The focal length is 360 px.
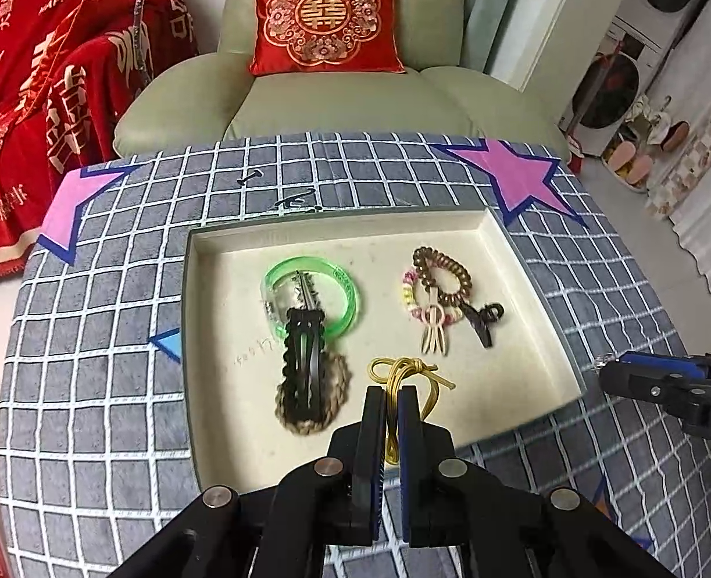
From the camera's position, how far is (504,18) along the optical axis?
3.072 ft

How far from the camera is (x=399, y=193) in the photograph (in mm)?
383

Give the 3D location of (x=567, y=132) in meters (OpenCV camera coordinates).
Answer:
(0.948, -0.740, 1.326)

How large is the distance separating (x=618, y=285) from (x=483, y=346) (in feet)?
0.79

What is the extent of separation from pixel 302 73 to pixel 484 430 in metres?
0.88

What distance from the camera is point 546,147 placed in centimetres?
51.9

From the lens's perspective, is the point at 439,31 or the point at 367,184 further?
the point at 439,31

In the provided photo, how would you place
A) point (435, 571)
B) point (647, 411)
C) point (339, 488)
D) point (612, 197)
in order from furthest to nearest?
1. point (612, 197)
2. point (647, 411)
3. point (435, 571)
4. point (339, 488)

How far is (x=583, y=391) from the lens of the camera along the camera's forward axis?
23.3 centimetres

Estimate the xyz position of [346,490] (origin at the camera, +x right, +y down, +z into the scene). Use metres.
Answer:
(-0.003, 0.045, 0.071)

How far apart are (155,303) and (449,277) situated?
26.2cm

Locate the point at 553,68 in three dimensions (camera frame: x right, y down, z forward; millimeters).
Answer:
(650, -771, 920)

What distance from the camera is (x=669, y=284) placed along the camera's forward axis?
49.14 inches

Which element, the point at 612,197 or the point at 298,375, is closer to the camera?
the point at 298,375

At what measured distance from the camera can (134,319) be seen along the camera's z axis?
10.25 inches

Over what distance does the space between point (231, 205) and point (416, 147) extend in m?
0.25

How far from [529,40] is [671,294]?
4.281 feet

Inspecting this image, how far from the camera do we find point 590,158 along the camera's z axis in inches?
68.05

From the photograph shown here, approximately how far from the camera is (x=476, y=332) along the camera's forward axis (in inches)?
11.42

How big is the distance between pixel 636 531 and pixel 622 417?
11.8cm

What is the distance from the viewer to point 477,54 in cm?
102.4

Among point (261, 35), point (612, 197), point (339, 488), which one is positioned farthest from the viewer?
point (612, 197)
